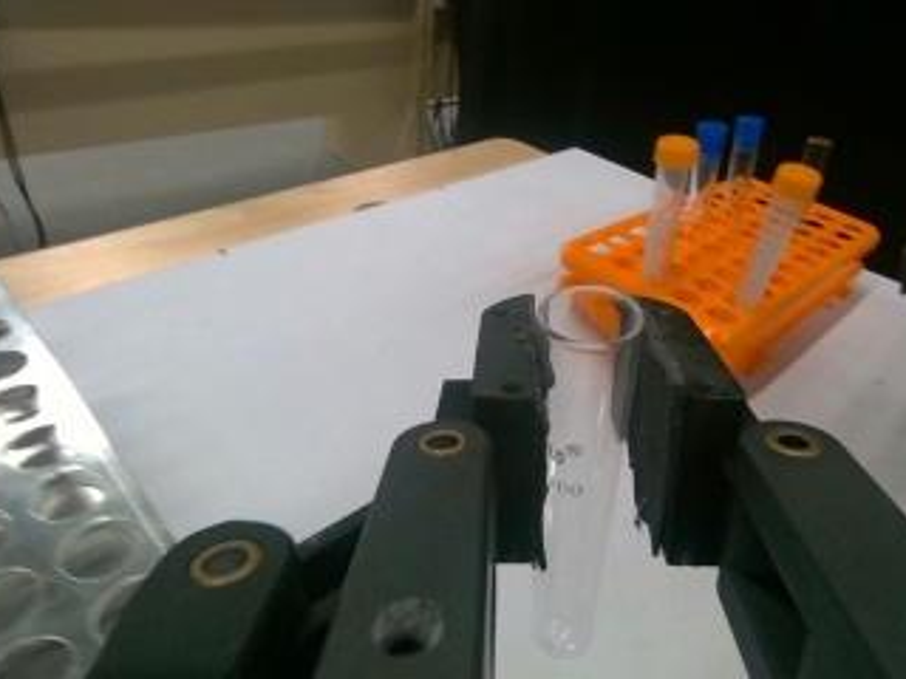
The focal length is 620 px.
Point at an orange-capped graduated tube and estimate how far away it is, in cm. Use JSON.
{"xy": [678, 148], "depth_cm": 30.9}
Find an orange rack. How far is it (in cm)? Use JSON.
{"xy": [833, 241], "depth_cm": 43.4}
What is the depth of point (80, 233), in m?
1.677
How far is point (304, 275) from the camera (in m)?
0.405
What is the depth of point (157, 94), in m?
1.397
